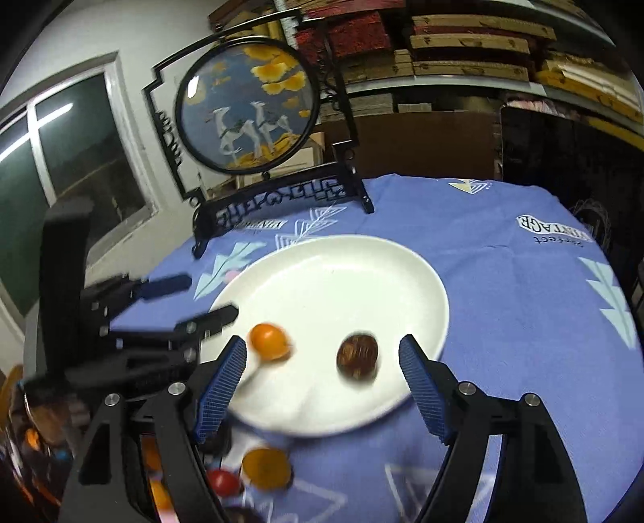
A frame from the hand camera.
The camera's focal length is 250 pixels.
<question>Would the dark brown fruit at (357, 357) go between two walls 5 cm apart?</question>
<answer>yes</answer>
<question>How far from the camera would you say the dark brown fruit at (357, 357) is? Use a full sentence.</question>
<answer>The depth of the dark brown fruit at (357, 357) is 0.189 m.</answer>
